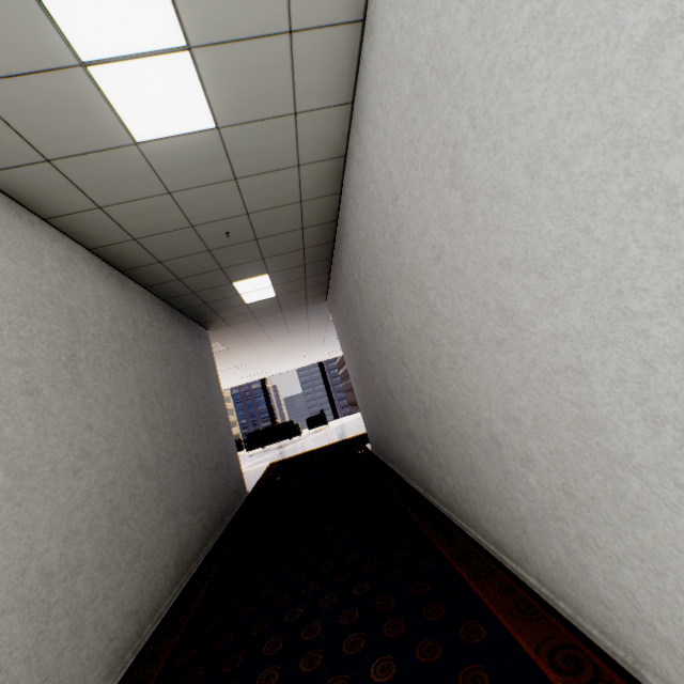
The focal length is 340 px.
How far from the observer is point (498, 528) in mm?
1916

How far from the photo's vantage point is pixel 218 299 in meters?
4.99

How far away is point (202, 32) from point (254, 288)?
3466 millimetres

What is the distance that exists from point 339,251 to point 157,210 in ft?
6.67

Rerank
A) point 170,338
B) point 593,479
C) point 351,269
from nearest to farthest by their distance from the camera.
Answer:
1. point 593,479
2. point 351,269
3. point 170,338

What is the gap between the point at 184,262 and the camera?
12.0 ft

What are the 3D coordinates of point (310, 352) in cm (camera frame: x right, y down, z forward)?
(-120, 39, 1305)

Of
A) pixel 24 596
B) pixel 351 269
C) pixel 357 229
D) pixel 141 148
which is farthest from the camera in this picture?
pixel 351 269

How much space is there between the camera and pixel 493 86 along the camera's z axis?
3.48ft

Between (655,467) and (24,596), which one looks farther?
(24,596)

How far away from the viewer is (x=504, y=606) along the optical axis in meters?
1.65

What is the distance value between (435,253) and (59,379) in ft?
7.93

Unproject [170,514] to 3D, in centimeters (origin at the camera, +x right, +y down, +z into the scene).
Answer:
(-155, 156, 309)

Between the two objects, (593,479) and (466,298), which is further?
(466,298)

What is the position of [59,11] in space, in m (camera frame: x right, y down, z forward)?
(-1.15, -1.34, 1.39)

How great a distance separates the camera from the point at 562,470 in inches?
49.0

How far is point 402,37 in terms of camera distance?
1487 mm

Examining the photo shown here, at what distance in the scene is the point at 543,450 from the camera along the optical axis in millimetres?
1323

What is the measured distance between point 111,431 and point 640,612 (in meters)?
3.06

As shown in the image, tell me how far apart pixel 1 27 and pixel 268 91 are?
1151mm

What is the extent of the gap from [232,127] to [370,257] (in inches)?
53.3

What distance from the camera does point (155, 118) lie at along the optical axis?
1958 mm

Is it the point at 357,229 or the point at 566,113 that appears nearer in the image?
the point at 566,113
